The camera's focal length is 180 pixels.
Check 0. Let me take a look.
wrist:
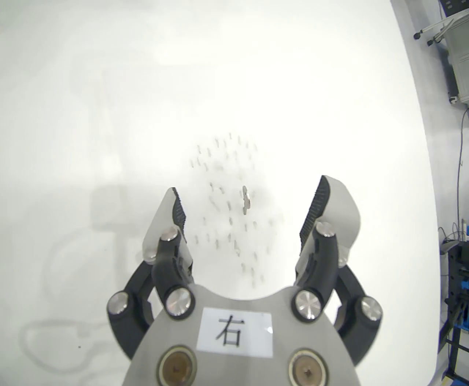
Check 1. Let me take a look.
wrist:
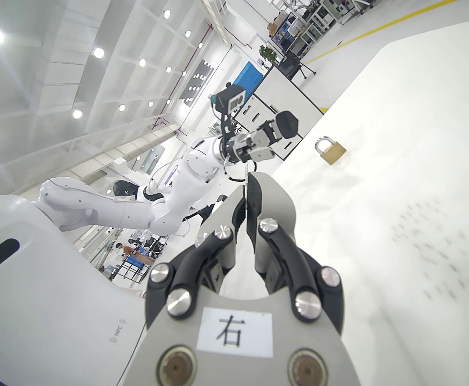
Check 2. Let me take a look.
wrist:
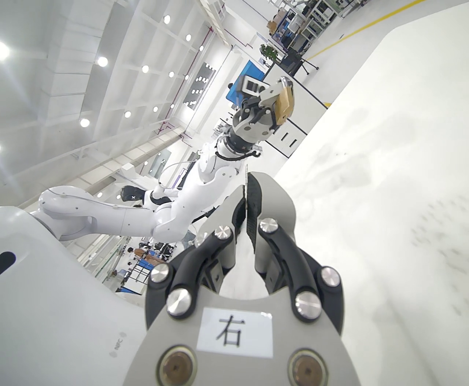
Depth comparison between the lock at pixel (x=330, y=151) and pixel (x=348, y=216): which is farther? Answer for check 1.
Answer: the lock at pixel (x=330, y=151)
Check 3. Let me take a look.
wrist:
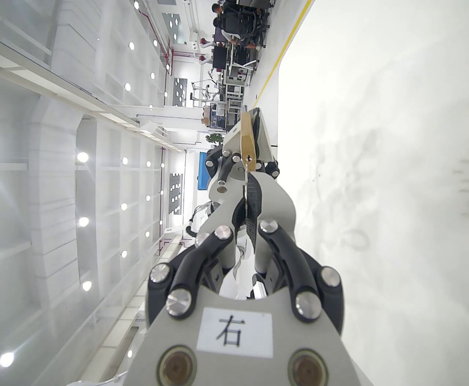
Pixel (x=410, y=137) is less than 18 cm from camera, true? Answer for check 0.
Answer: no
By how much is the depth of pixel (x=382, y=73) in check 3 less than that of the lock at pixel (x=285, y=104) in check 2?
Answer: 6.5 cm
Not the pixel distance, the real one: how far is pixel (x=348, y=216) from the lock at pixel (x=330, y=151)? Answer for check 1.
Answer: about 15.4 cm
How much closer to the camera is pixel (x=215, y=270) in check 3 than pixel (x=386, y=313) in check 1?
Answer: 8.0 cm
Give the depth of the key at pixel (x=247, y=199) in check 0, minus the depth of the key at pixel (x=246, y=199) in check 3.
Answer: 4.6 cm
